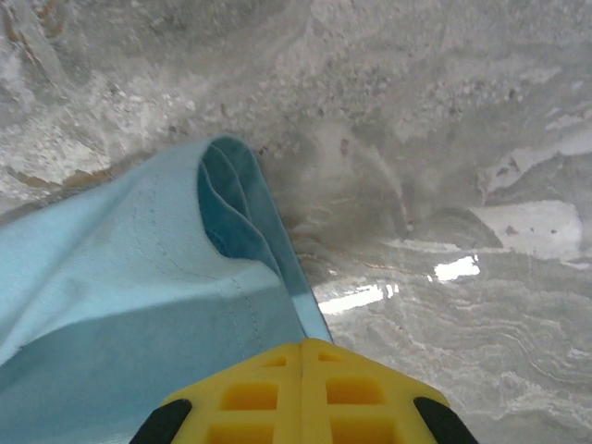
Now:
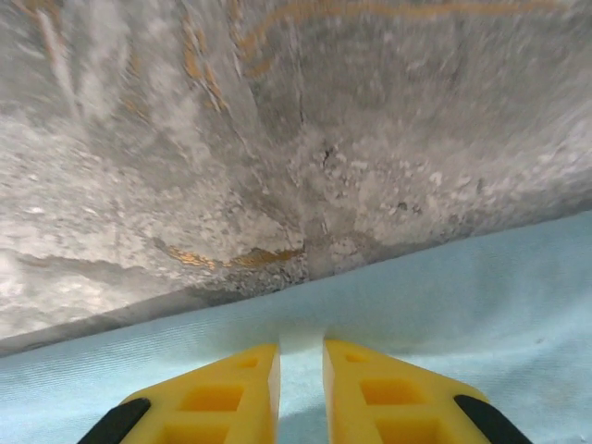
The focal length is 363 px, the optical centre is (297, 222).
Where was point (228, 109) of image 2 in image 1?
[40, 63]
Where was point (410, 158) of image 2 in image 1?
[169, 91]
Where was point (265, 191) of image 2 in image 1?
[76, 124]
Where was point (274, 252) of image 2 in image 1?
[91, 172]
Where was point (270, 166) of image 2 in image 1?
[76, 103]
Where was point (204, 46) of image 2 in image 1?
[17, 17]
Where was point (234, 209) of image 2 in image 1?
[58, 140]
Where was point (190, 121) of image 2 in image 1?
[16, 73]
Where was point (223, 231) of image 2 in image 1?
[53, 158]
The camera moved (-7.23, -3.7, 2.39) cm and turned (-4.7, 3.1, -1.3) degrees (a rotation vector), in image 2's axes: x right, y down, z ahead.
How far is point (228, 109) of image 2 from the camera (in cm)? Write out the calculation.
Match in image 1: (40, 63)
Lens distortion: small
Without the rotation = (40, 63) rotated by (4.7, -3.1, 1.3) degrees = (2, 12)
Shift in x = 2 − 228 = -226 px
Pixels from centre = 2 − 297 = -295 px
Depth = (focal length × move right − pixels from centre × move ahead) ÷ shift = (363 × (-7.23) − (-295) × 2.39) ÷ (-226) = (-2624.49 − (-705.05)) ÷ (-226) = -1919.44 ÷ (-226) = 8.5 cm
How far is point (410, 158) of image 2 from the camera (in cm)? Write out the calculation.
Match in image 1: (169, 91)
Lens distortion: small
Without the rotation = (169, 91) rotated by (4.7, -3.1, 1.3) degrees = (145, 50)
Shift in x = 145 − 410 = -265 px
Pixels from centre = 145 − 297 = -152 px
Depth = (focal length × move right − pixels from centre × move ahead) ÷ shift = (363 × (-7.23) − (-152) × 2.39) ÷ (-265) = (-2624.49 − (-363.28)) ÷ (-265) = -2261.21 ÷ (-265) = 8.5 cm
